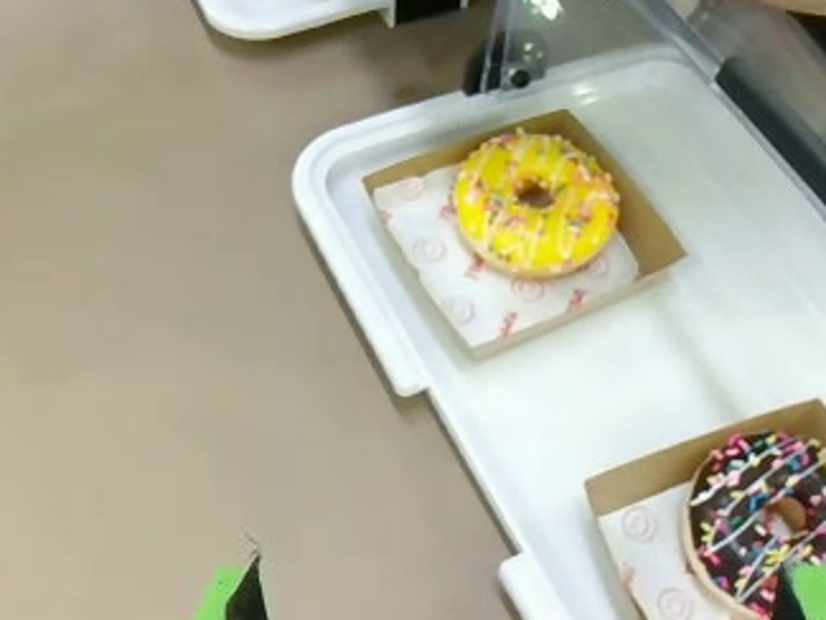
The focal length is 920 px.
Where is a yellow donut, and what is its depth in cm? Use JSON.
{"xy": [537, 204], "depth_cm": 51.9}
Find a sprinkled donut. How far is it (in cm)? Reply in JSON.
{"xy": [773, 496], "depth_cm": 42.5}
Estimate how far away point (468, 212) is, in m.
0.514
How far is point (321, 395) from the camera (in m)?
0.476
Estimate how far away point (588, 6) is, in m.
0.671
